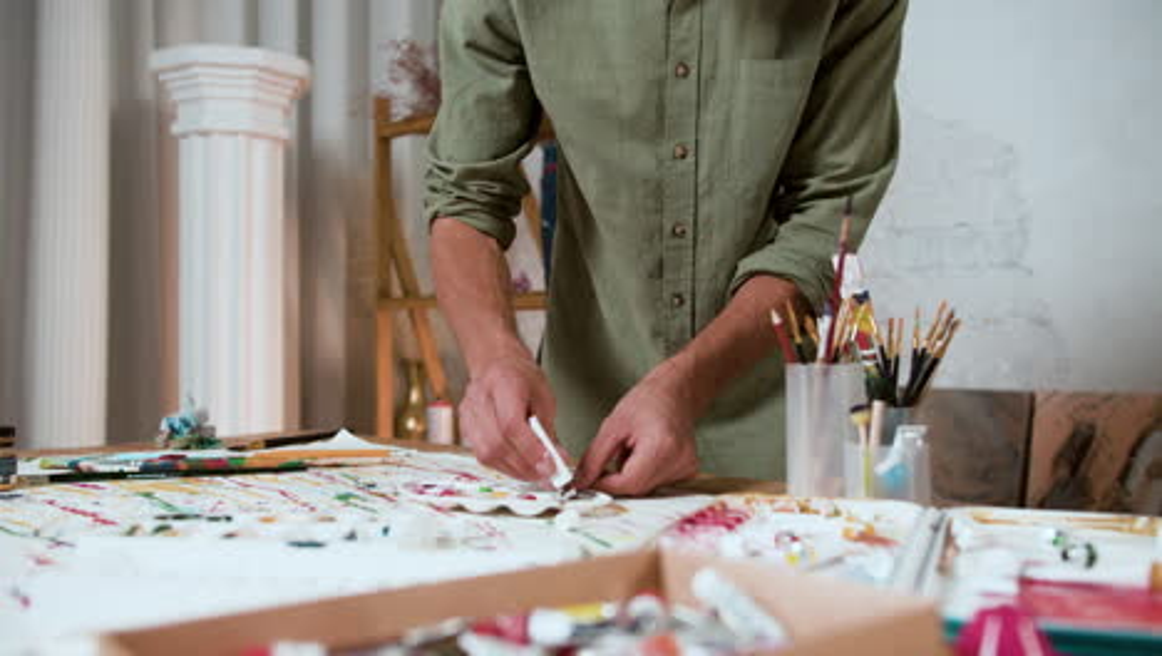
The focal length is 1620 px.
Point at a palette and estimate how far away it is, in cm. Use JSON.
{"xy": [805, 533], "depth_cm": 156.2}
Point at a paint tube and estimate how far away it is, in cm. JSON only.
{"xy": [738, 610], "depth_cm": 117.8}
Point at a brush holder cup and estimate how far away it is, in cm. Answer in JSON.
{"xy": [820, 426], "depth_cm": 178.3}
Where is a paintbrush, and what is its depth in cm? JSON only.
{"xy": [840, 272], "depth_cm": 179.0}
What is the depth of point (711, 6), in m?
2.21
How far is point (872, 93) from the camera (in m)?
2.26
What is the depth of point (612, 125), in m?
2.25
